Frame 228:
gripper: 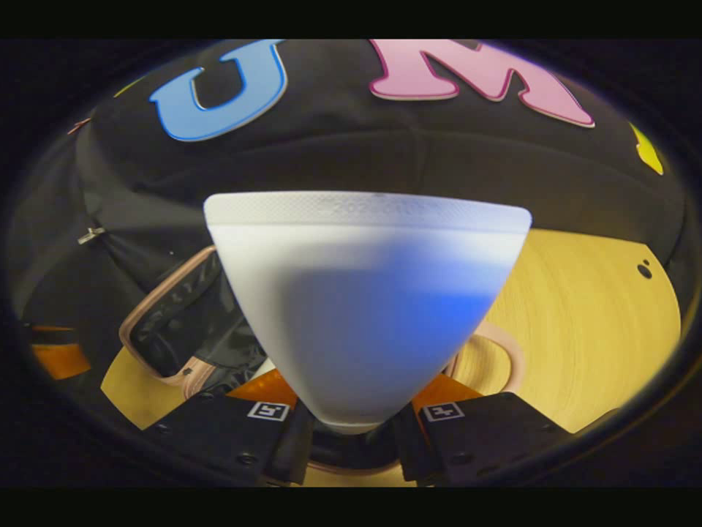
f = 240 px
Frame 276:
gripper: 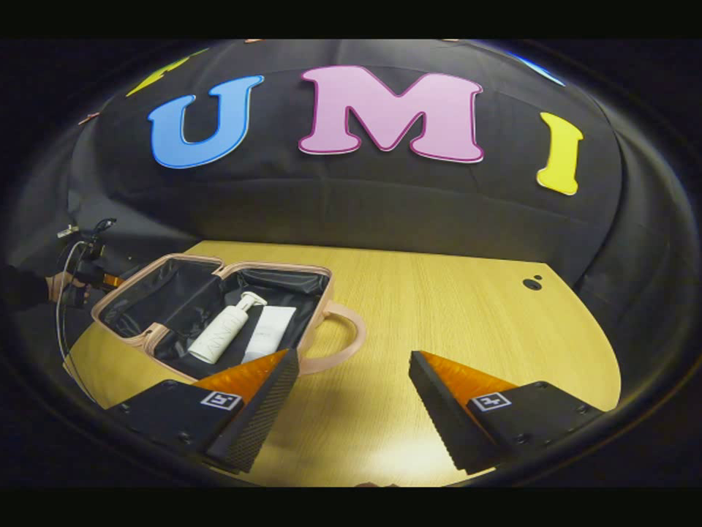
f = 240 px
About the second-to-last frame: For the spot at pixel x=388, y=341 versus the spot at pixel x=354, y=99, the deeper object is the spot at pixel x=354, y=99.
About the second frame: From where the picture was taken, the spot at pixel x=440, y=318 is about 371 mm away.
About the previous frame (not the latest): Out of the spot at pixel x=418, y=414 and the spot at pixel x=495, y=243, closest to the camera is the spot at pixel x=495, y=243.
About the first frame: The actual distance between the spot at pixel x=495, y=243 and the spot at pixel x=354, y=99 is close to 331 mm.
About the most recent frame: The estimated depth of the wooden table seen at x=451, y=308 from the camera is 396 mm.
